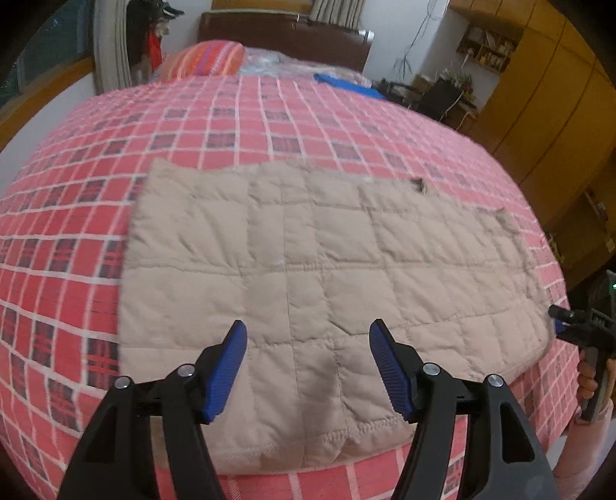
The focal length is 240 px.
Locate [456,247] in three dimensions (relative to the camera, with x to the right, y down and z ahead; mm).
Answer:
(180, -17, 243)

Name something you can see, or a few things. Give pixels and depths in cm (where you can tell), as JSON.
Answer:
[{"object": "plaid bed", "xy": [77, 269]}, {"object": "striped pillow", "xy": [208, 58]}, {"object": "beige quilted garment", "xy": [308, 269], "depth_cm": 18.4}]

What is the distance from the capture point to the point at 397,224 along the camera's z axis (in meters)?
0.234

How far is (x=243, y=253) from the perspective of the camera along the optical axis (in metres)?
0.178

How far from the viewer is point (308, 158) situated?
0.298 metres

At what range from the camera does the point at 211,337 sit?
13.6 centimetres

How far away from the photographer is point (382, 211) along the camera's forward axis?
0.240 m

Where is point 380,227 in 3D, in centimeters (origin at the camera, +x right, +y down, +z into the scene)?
(7.2, -3.4, 22.5)

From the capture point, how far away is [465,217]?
287 millimetres

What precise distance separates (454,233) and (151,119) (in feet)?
1.723

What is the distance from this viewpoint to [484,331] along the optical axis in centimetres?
18.8

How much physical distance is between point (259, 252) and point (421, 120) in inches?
26.84

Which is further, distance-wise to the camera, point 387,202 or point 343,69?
point 343,69

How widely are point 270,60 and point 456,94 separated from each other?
1.770 m

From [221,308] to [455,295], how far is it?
0.215 meters

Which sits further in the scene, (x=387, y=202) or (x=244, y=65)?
(x=244, y=65)

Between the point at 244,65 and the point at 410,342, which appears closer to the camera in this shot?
the point at 410,342

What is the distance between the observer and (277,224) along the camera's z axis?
201 mm
